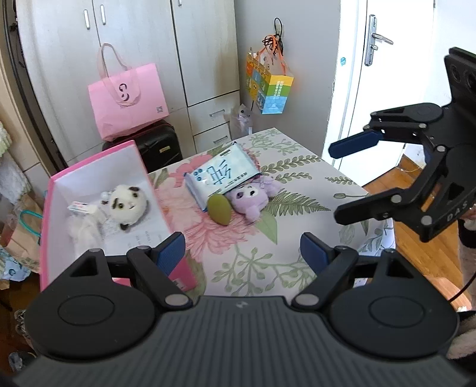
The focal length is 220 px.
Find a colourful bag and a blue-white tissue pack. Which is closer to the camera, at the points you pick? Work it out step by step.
Colourful bag: pixel (270, 78), depth: about 80.1 cm
Blue-white tissue pack: pixel (232, 167), depth: about 40.9 cm
Depths: 40.9 < 80.1
Closer: blue-white tissue pack
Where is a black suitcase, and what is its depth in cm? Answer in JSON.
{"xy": [157, 141], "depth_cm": 87.7}
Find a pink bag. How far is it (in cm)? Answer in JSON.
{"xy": [128, 101], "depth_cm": 79.2}
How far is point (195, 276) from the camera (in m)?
0.311
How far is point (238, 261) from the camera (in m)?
0.328
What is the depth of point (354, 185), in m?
0.441
